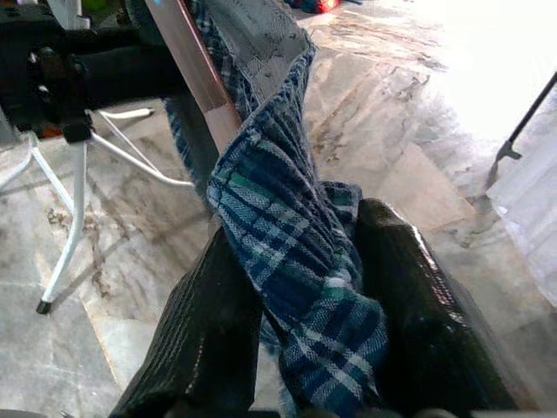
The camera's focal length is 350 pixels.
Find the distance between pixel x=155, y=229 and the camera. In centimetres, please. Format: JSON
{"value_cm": 102.8}
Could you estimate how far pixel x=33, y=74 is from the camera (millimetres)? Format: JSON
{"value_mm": 170}
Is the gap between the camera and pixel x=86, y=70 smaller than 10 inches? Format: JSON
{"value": true}
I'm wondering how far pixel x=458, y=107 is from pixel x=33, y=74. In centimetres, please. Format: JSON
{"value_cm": 146.9}
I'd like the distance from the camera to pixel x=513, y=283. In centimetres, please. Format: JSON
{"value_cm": 89.8}
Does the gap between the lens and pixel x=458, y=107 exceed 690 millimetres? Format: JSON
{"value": true}
